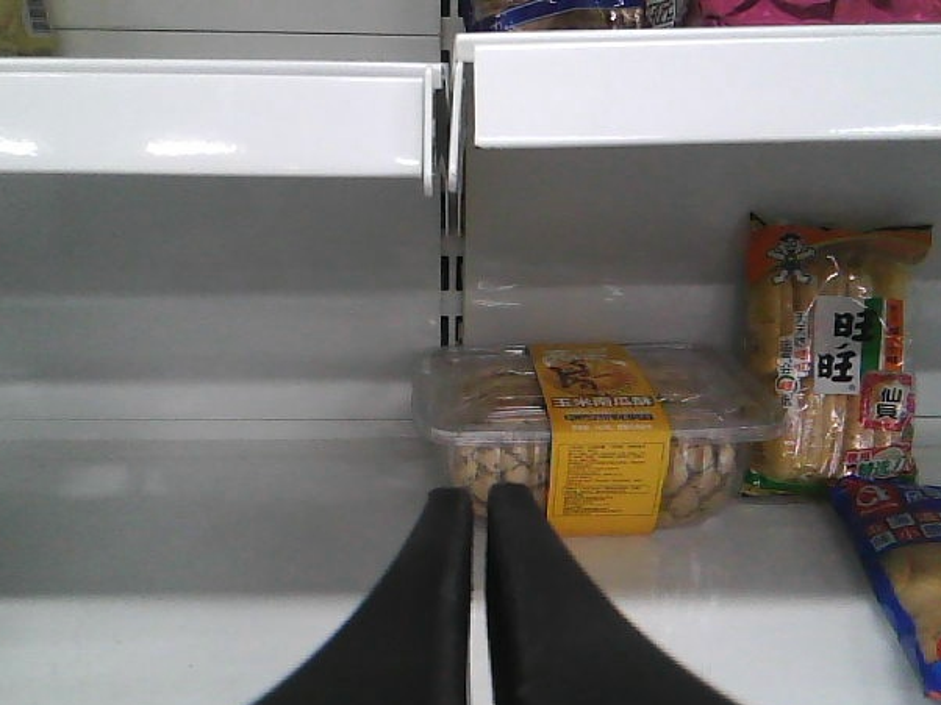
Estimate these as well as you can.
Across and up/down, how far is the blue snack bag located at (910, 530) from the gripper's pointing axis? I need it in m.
The gripper should go 0.262 meters to the right and 0.196 meters down.

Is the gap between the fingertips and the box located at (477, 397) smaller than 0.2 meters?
no

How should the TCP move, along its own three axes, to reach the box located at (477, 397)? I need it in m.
The hand-frame displacement from the fingertips to the box located at (477, 397) is 0.006 meters to the right, 0.145 meters down and 0.367 meters forward.

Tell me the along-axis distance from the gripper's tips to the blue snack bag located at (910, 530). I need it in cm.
28.8 centimeters in the pointing direction.

